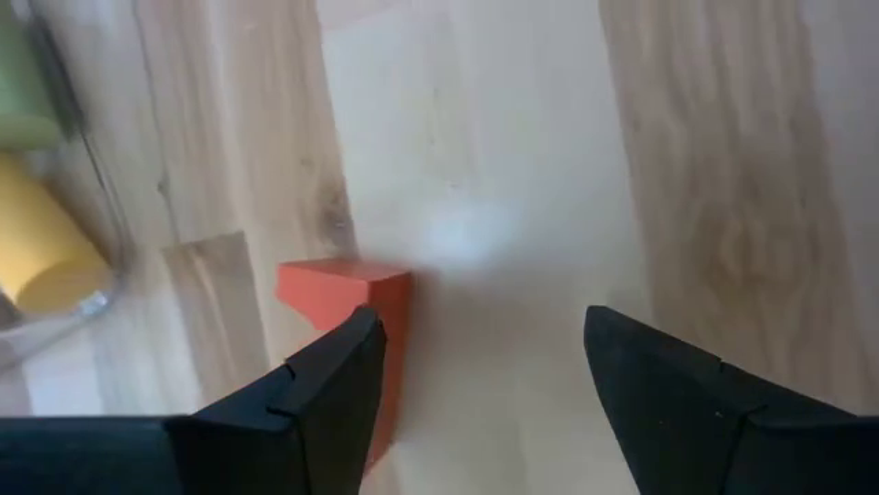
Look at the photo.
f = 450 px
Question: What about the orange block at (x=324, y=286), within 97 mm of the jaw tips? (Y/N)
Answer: Y

